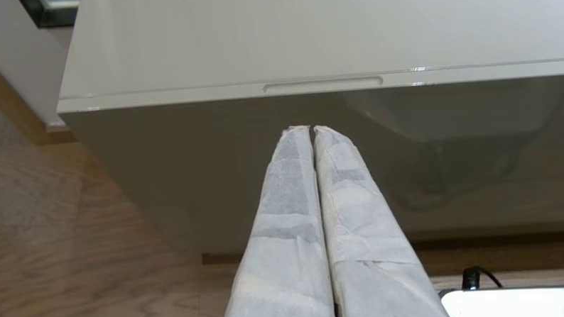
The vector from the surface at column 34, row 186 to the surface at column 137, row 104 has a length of 81.0 centimetres.
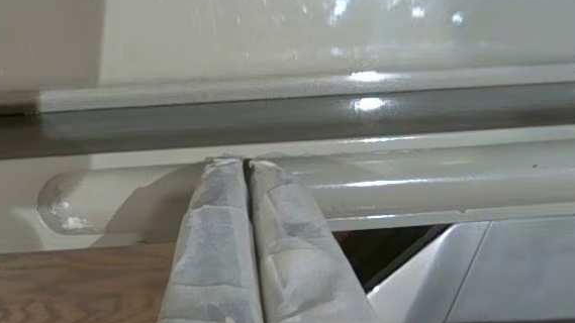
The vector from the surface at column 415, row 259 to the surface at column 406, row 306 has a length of 3.9 centimetres.
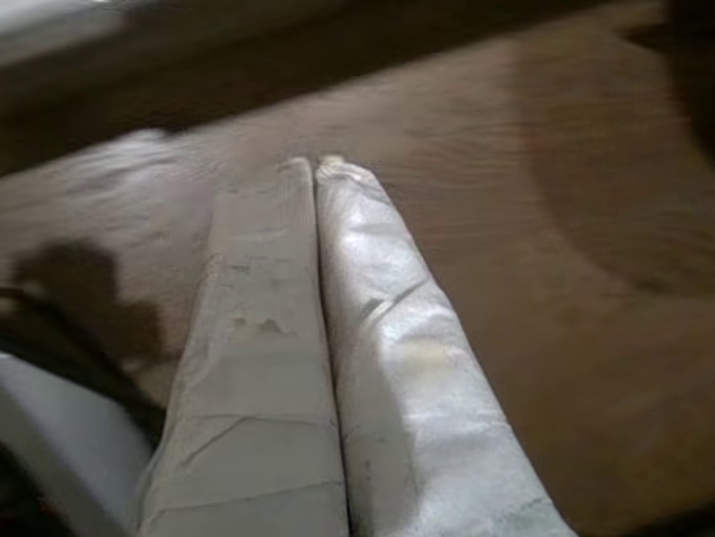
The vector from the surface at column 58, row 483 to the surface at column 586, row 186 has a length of 65.3 centimetres.
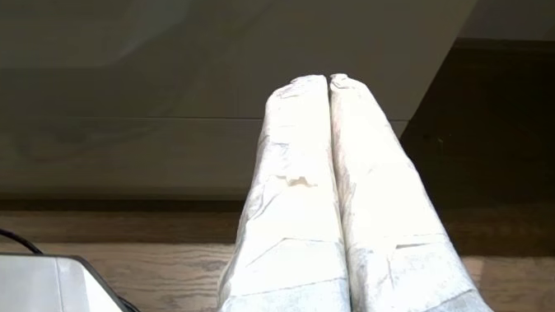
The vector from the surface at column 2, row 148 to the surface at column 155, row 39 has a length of 34.4 centimetres.
